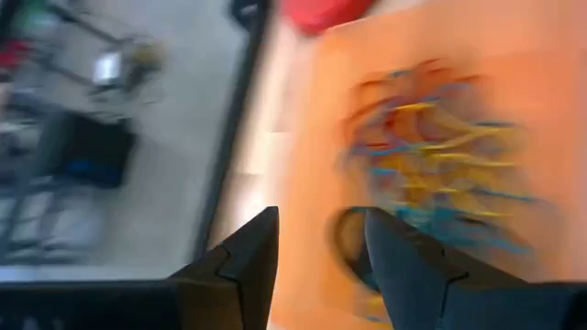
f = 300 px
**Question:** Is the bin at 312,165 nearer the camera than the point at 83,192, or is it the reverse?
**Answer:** The bin at 312,165

